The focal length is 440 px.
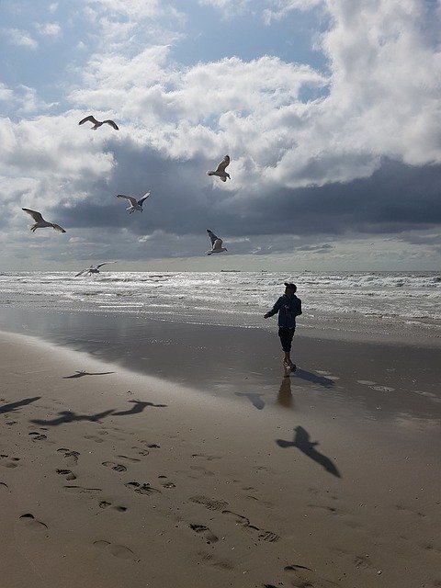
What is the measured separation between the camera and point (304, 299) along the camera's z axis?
95.5ft

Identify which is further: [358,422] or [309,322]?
[309,322]

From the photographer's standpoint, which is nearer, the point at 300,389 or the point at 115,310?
the point at 300,389

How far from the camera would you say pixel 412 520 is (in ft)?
13.1

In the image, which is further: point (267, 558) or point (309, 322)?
point (309, 322)

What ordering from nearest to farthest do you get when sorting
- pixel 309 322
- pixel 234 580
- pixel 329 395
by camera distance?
pixel 234 580
pixel 329 395
pixel 309 322

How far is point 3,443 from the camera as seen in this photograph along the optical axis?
5.41 m

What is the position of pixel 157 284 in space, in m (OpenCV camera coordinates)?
(-7.96, -1.22, 55.66)

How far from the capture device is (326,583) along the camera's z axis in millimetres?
3184

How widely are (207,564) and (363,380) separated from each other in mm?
6479

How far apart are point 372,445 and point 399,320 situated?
14.0 meters

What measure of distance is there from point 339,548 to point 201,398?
171 inches

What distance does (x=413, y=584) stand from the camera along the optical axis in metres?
3.21

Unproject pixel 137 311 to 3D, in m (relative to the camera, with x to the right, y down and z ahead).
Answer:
(-4.28, 0.92, 22.66)

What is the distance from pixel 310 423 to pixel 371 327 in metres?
11.1

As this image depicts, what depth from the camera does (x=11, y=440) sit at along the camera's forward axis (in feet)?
18.1

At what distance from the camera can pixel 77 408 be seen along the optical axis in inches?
276

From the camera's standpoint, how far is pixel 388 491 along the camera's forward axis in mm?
4484

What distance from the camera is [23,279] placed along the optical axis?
7681 cm

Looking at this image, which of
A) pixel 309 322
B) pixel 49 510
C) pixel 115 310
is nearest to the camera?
pixel 49 510

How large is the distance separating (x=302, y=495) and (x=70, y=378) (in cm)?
614

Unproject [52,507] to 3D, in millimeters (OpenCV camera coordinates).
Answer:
(-1529, 1947, 4012)

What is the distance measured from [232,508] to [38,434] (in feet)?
9.89
